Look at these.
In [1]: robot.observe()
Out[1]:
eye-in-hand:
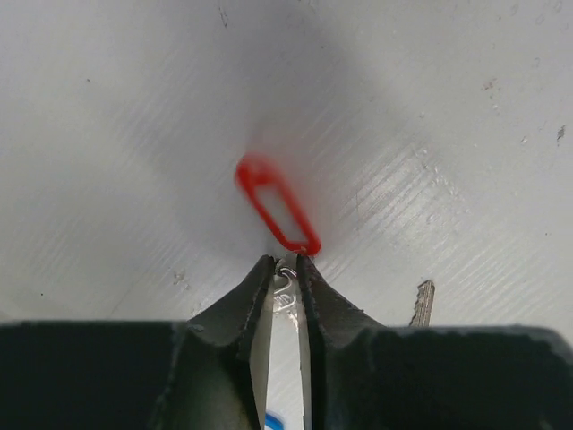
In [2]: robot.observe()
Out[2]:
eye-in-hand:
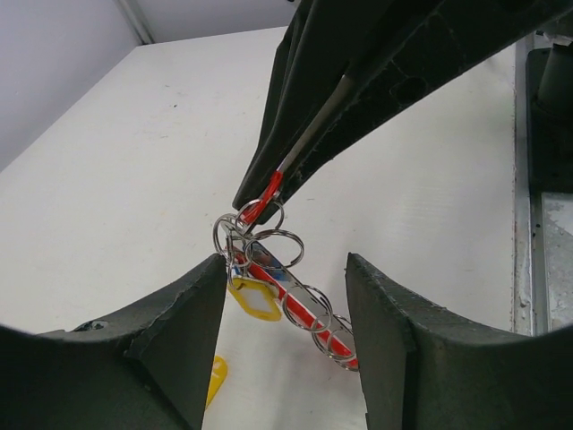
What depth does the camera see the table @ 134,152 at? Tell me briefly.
Estimated at 47.5 centimetres.
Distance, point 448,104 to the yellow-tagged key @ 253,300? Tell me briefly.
Approximately 32.1 centimetres.
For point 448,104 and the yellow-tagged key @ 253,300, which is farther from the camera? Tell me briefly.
Point 448,104, by depth.
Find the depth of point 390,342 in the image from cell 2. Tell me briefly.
Maybe 8.5 centimetres.
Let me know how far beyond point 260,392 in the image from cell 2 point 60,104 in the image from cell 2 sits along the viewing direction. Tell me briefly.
It's 40.4 centimetres deeper.
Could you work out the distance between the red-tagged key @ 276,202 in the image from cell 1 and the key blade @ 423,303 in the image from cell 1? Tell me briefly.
Approximately 8.3 centimetres.
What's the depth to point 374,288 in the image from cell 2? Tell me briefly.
10.3 centimetres, roughly.
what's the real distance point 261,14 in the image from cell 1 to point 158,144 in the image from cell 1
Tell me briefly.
Straight line: 5.9 centimetres.
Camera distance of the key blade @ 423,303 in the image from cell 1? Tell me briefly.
Estimated at 16.0 centimetres.
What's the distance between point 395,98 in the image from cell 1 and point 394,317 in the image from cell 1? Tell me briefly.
I'd say 9.8 centimetres.
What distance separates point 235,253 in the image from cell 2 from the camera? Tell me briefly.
It's 14.5 centimetres away.
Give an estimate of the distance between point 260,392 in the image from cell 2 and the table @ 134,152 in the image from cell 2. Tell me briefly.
Roughly 36.8 centimetres in a straight line.
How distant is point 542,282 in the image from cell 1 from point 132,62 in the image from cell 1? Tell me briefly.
19.1 centimetres or so.
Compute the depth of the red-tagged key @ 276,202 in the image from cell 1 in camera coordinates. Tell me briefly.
14.1 centimetres, roughly.
